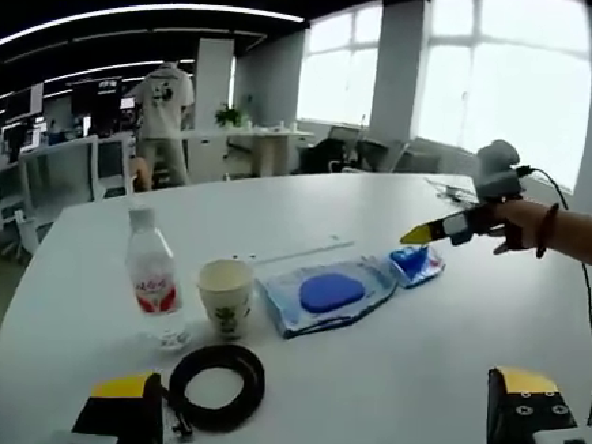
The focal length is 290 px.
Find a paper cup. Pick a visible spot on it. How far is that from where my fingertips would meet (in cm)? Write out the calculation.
Where the fingertips would meet: at (309, 364), depth ≈ 12.4 cm
Paper cup: at (222, 298), depth ≈ 30.3 cm
Forward = object depth − fingertip depth = 30.3 − 12.4 = 17.9 cm
Right of the fingertips ≈ -9.9 cm
Down from the fingertips ≈ 0.0 cm
Straight-line distance = √(forward² + right² + down²) = √(17.9² + (-9.9)² + 0.0²) = 20.5 cm
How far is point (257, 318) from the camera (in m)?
0.38
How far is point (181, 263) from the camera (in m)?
0.48
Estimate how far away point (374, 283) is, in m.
0.47
